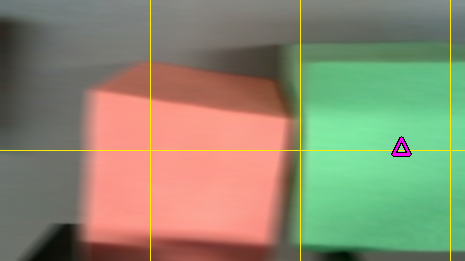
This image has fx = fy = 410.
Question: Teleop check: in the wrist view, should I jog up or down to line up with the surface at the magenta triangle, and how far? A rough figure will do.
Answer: 52 millimetres up

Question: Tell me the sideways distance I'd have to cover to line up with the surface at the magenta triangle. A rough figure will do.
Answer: 59 millimetres right

